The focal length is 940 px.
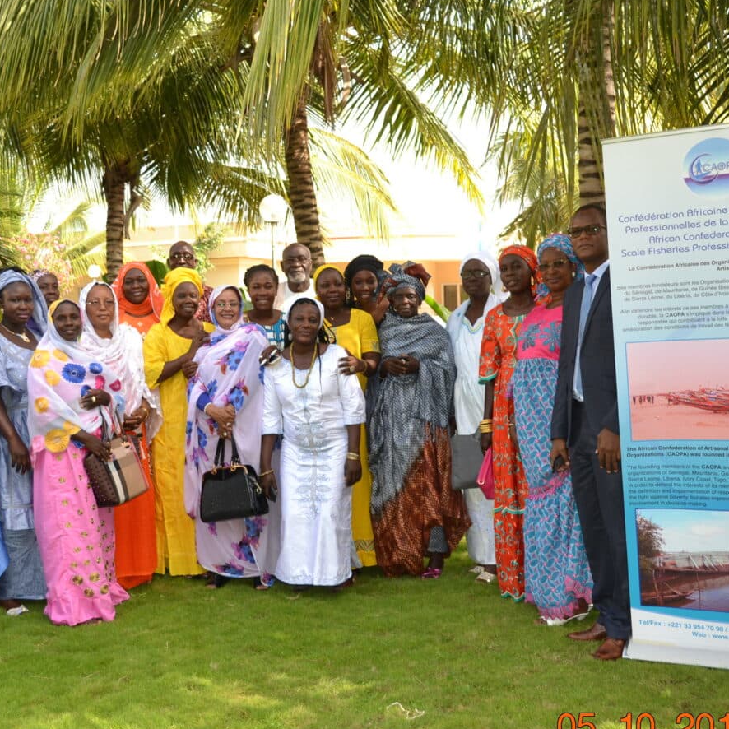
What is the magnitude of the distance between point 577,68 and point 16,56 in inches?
169

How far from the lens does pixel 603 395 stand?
4.54m

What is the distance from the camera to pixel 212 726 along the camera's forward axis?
389cm

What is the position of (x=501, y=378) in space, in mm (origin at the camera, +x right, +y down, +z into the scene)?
(811, 85, 5591)

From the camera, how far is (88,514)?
18.1 feet

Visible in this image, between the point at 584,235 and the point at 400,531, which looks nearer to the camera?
the point at 584,235

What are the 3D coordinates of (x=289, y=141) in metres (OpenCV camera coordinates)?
(-0.81, -2.39, 10.14)

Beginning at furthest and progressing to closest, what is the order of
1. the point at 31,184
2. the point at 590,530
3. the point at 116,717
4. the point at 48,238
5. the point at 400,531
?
the point at 48,238
the point at 31,184
the point at 400,531
the point at 590,530
the point at 116,717

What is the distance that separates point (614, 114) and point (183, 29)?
3.75 metres

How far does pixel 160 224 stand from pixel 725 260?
103ft

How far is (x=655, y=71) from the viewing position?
21.4 ft

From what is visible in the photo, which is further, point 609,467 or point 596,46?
point 596,46

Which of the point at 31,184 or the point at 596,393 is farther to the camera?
the point at 31,184

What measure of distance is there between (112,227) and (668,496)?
37.9 ft

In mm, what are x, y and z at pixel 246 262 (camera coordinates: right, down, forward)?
(-4179, -3624, 33418)

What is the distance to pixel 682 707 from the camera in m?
3.88

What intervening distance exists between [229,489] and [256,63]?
2.50m

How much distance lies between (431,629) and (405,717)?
124cm

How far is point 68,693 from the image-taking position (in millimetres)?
4372

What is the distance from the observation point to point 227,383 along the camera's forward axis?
20.0 ft

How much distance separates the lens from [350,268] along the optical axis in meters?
6.66

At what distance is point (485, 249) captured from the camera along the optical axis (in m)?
6.13

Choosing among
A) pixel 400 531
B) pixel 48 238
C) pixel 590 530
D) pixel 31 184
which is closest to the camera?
pixel 590 530
